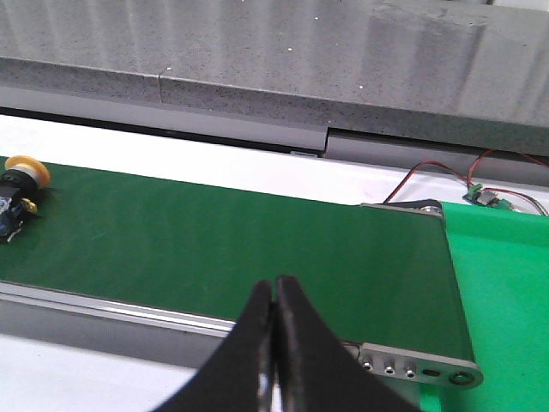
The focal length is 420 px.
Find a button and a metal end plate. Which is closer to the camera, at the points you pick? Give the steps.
Button: at (29, 167), depth ~ 37.8 cm
Metal end plate: at (419, 368), depth ~ 28.4 cm
Compare the depths: 28.4 < 37.8
Closer: metal end plate
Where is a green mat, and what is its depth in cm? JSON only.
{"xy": [505, 282], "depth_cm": 42.3}
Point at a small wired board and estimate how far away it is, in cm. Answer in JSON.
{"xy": [485, 196], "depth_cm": 52.2}
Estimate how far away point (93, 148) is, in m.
0.576
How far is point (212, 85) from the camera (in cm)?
54.2
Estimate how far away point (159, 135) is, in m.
0.620
